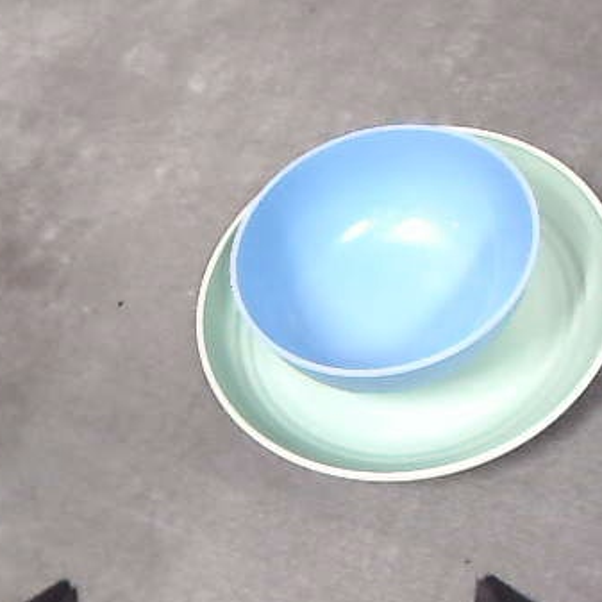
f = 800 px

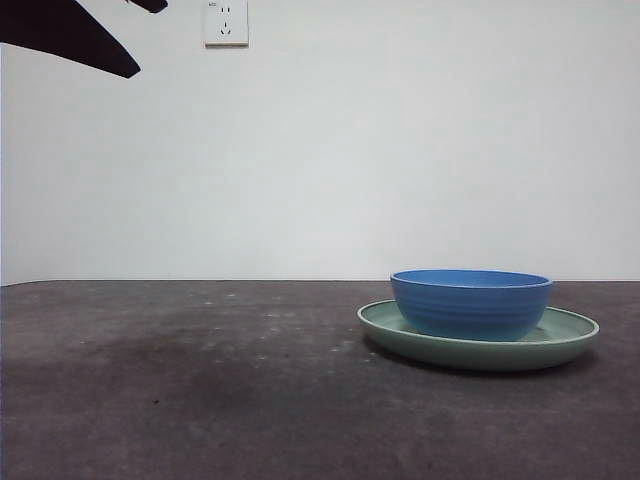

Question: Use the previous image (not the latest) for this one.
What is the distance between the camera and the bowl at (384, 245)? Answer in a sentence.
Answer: That's 43.0 centimeters.

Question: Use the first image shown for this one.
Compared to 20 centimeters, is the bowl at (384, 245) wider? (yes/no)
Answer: no

